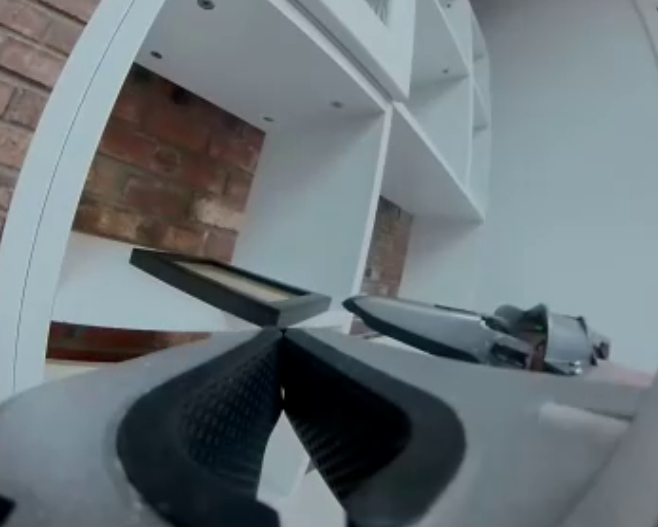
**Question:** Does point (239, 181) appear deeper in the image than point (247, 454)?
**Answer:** Yes.

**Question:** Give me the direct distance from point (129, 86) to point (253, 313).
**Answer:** Approx. 15.9 inches.

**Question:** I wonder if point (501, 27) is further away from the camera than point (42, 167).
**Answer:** Yes.

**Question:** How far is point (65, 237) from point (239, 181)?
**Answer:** Approx. 17.1 inches.

